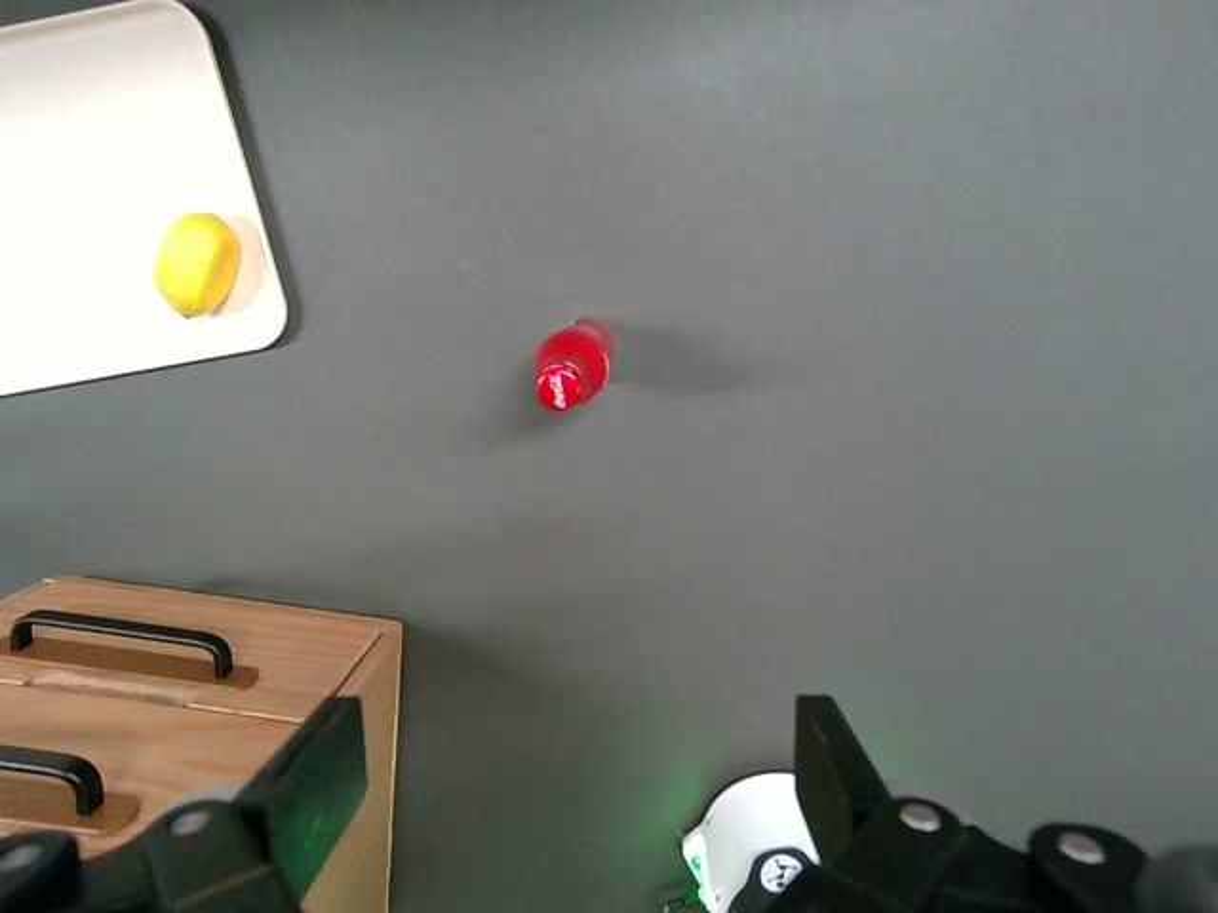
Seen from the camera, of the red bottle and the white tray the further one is the white tray.
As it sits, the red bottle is 170mm tall.
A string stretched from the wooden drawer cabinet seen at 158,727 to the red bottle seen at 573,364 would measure 386mm.
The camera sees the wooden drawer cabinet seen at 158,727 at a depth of 507mm.
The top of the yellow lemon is 48mm above the work surface.
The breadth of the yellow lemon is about 72mm.
